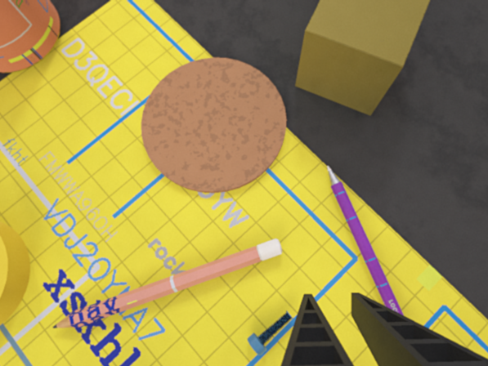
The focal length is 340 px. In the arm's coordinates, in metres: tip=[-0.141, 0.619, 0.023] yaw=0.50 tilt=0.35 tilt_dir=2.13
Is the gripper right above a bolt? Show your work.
Bolt: at (267, 334)
Spot straight below the gripper: (318, 299)
Gap right in the image ≈ -0.030 m
Gap up in the image ≈ -0.018 m
Image right, in the arm's axes = (cos(yaw), sin(yaw)) = (cos(0.50), sin(0.50)) = (0.878, 0.479)
Image up, in the arm's axes = (-sin(yaw), cos(yaw)) = (-0.479, 0.878)
Move = gap right * image right + gap up * image up = -0.030 * (0.878, 0.479) + (-0.018) * (-0.479, 0.878) = (-0.018, -0.030) m
Target = tip + move = (-0.141, 0.619) + (-0.018, -0.030) = (-0.159, 0.589) m
Distance to move = sqrt((-0.018)^2 + (-0.030)^2) = 0.035 m
Lined up (within 0.02 m)? 0.035 >= 0.02, so no
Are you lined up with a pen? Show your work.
Pen: at (364, 243)
Spot straight below the gripper: (318, 299)
Gap right in the image ≈ 0.027 m
Gap up in the image ≈ 0.031 m
Image right, in the arm's axes = (cos(yaw), sin(yaw)) = (cos(0.50), sin(0.50)) = (0.878, 0.479)
Image up, in the arm's axes = (-sin(yaw), cos(yaw)) = (-0.479, 0.878)
Move = gap right * image right + gap up * image up = 0.027 * (0.878, 0.479) + 0.031 * (-0.479, 0.878) = (0.009, 0.040) m
Target = tip + move = (-0.141, 0.619) + (0.009, 0.040) = (-0.132, 0.659) m
Distance to move = sqrt(0.009^2 + 0.040^2) = 0.041 m
Lined up (within 0.02 m)? 0.041 >= 0.02, so no
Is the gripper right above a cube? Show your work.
Cube: at (357, 49)
Spot straight below the gripper: (318, 299)
Gap right in the image ≈ 0.020 m
Gap up in the image ≈ 0.127 m
Image right, in the arm's axes = (cos(yaw), sin(yaw)) = (cos(0.50), sin(0.50)) = (0.878, 0.479)
Image up, in the arm's axes = (-sin(yaw), cos(yaw)) = (-0.479, 0.878)
Move = gap right * image right + gap up * image up = 0.020 * (0.878, 0.479) + 0.127 * (-0.479, 0.878) = (-0.043, 0.121) m
Target = tip + move = (-0.141, 0.619) + (-0.043, 0.121) = (-0.184, 0.740) m
Distance to move = sqrt((-0.043)^2 + 0.121^2) = 0.128 m
Lined up (within 0.02 m)? 0.128 >= 0.02, so no
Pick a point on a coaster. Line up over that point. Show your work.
Coaster: at (213, 125)
Spot straight below the gripper: (318, 299)
Gap right in the image ≈ -0.061 m
Gap up in the image ≈ 0.110 m
Image right, in the arm's axes = (cos(yaw), sin(yaw)) = (cos(0.50), sin(0.50)) = (0.878, 0.479)
Image up, in the arm's axes = (-sin(yaw), cos(yaw)) = (-0.479, 0.878)
Move = gap right * image right + gap up * image up = -0.061 * (0.878, 0.479) + 0.110 * (-0.479, 0.878) = (-0.106, 0.067) m
Target = tip + move = (-0.141, 0.619) + (-0.106, 0.067) = (-0.247, 0.686) m
Distance to move = sqrt((-0.106)^2 + 0.067^2) = 0.125 m
Lined up already (within 0.02 m)? 0.125 >= 0.02, so no
